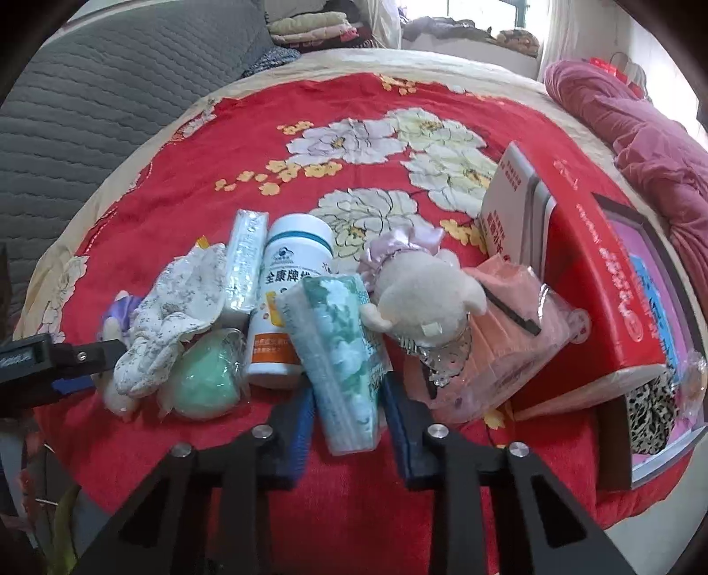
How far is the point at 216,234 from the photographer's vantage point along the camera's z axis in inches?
8.70

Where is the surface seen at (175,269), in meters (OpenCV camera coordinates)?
(-0.136, -0.031, 0.177)

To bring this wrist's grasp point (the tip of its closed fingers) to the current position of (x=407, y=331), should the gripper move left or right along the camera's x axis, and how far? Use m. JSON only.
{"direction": "right", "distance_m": 0.023}

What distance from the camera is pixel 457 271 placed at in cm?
12.0

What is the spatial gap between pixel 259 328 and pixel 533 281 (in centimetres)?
14.0

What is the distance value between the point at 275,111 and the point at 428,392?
0.528 meters

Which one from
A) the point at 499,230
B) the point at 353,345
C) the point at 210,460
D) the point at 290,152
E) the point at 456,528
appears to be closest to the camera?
the point at 456,528

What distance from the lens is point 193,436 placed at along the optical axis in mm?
132

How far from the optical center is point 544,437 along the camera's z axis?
4.78 inches

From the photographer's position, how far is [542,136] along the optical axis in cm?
34.1

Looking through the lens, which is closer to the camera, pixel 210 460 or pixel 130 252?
pixel 210 460

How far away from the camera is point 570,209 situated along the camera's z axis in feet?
0.357

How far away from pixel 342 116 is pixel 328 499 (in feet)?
1.556

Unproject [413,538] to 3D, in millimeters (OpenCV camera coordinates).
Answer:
(31, 113, 95)

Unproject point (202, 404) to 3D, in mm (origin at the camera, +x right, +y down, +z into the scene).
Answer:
(-80, 51, 124)

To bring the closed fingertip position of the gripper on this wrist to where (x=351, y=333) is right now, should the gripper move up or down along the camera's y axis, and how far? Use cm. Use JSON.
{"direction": "up", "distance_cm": 2.6}

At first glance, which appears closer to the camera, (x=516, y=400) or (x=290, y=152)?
(x=516, y=400)

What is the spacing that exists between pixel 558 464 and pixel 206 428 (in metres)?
0.216

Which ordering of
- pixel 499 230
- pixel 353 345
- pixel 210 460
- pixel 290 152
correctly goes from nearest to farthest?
pixel 210 460
pixel 353 345
pixel 499 230
pixel 290 152

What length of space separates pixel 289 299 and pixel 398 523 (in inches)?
4.73

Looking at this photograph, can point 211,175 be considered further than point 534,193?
Yes

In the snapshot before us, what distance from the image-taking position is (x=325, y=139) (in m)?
0.321

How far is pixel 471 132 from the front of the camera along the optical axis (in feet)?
1.054

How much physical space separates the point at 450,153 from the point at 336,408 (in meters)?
0.325

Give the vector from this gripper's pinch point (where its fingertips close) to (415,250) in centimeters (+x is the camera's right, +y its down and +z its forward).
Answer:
(3.4, -6.9, 1.4)

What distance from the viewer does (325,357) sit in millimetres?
109

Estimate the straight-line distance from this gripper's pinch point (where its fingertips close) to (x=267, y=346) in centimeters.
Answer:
4.6
